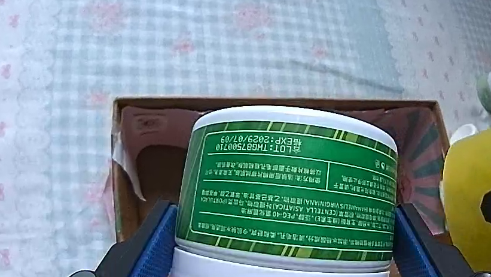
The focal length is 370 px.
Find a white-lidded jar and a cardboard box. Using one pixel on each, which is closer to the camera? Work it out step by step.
White-lidded jar: at (287, 196), depth ≈ 8.8 cm
Cardboard box: at (151, 129), depth ≈ 29.3 cm
Compare the depths: 8.8 < 29.3
Closer to the camera: white-lidded jar
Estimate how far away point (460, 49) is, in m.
0.56
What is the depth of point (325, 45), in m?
0.45
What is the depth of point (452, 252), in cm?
8.8
